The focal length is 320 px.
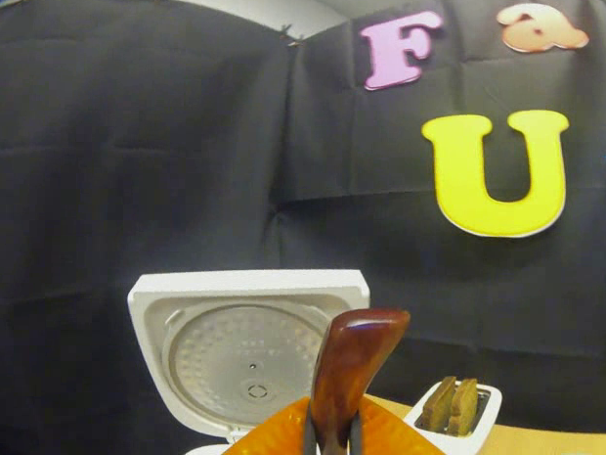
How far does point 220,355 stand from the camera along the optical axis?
0.269 metres

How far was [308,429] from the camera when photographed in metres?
0.096

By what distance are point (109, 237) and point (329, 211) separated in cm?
65.4

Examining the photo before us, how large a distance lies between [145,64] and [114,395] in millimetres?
1264

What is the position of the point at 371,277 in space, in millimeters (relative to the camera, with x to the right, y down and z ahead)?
(167, 135, 735)

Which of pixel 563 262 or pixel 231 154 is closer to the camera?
pixel 563 262

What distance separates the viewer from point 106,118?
786mm

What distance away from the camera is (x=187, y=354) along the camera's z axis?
0.265 metres

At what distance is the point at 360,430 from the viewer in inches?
3.63

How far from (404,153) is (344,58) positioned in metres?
0.447

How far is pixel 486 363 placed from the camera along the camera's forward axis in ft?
1.733

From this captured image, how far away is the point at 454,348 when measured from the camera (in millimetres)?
581

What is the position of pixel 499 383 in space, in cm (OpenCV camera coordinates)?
(42.3, 36.8, 49.6)

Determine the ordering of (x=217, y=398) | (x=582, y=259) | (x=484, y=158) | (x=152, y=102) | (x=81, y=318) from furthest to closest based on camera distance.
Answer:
(x=152, y=102), (x=81, y=318), (x=484, y=158), (x=582, y=259), (x=217, y=398)

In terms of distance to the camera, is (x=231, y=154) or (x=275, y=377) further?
(x=231, y=154)

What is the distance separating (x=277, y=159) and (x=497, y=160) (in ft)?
2.123

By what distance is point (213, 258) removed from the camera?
3.112ft
